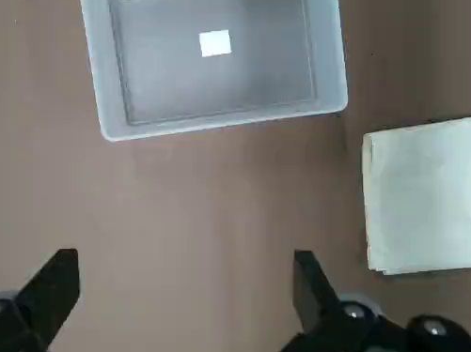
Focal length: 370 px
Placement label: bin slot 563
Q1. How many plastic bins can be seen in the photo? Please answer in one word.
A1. One

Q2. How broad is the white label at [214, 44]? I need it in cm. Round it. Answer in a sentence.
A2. Side to side, the width of the white label at [214, 44] is about 5 cm.

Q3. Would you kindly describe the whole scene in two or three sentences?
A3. A pale grey plastic bin with a small white square inside sits at the top of a plain brown surface. A folded, cream-coloured piece of material lies at the right edge. Black gripper parts reach in from the bottom corners.

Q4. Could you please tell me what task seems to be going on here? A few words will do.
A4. Possibly handling items on a table

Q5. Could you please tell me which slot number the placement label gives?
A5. Slot 563

